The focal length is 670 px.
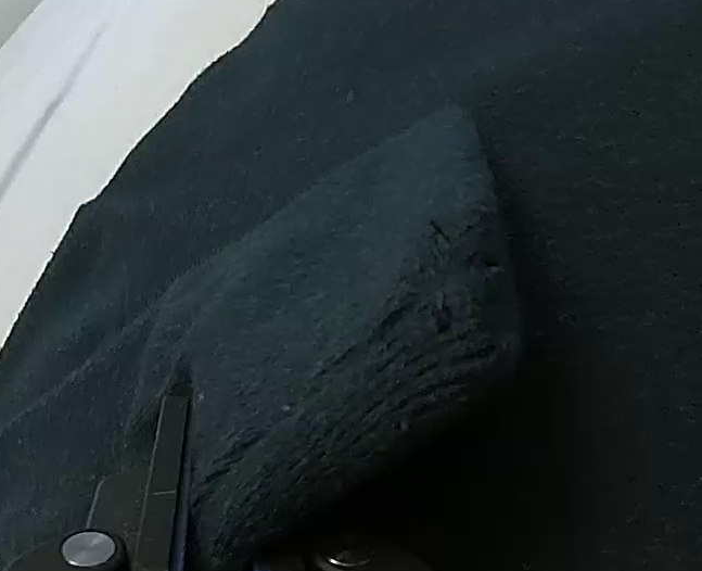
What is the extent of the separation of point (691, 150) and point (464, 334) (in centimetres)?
6.0

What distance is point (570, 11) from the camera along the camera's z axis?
0.152 m

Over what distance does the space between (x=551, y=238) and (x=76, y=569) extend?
0.097m

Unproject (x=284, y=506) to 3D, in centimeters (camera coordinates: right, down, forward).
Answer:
(-0.8, 3.0, 8.8)

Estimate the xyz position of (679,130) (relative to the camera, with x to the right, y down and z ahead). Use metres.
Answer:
(0.064, -0.028, 0.115)

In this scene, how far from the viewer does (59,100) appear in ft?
1.605

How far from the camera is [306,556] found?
8.3cm

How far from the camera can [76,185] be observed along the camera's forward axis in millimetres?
336

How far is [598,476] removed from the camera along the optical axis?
9.5 cm

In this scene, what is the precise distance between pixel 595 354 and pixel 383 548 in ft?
0.155

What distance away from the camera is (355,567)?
79 mm

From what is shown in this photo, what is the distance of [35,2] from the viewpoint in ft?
6.165

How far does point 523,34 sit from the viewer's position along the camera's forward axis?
0.527 ft

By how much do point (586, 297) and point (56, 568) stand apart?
0.091 m

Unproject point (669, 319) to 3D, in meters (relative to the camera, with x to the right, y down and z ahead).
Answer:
(0.052, 0.006, 0.100)

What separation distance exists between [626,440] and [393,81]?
12.7cm

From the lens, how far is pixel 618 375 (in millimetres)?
101
